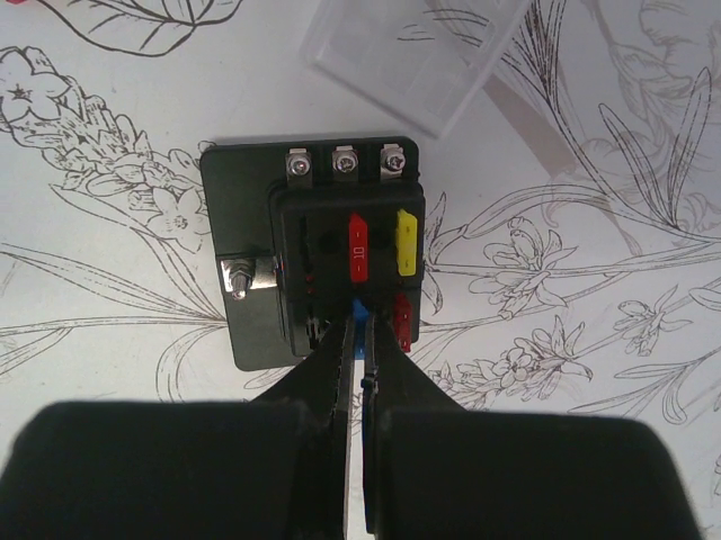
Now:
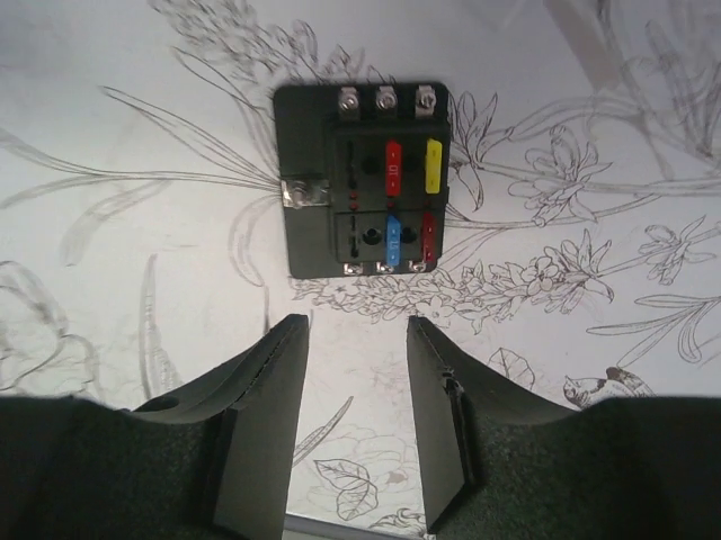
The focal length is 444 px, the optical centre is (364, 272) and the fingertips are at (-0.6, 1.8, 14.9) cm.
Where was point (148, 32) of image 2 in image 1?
[14, 170]
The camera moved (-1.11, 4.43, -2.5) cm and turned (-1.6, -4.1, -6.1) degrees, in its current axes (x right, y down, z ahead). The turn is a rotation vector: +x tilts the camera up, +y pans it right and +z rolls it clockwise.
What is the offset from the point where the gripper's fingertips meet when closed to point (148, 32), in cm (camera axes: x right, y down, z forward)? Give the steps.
In image 1: (14, 170)
Lens distortion: small
Corrected for the turn = (14, 170) rotated by (1.6, 4.1, 6.1) degrees = (73, 129)
Disparity in y = 129 - 32 = 97 px
Pixels from centre = 129 - 272 = -143 px
Depth = (focal length * move down - pixels from centre * move ahead) / disparity = (444 * 4.43 - (-143) * (-2.5)) / 97 = (1966.92 - 357.5) / 97 = 1609.42 / 97 = 16.6 cm
Right of the camera ~ -8.2 cm
Down from the camera ~ -9.1 cm
Offset = (right, down, depth) - fingertips = (-8.2, -9.1, 16.6) - (-0.6, 1.8, 14.9) = (-7.6, -10.9, 1.7) cm
If I closed now, would that point be between the fingertips? no
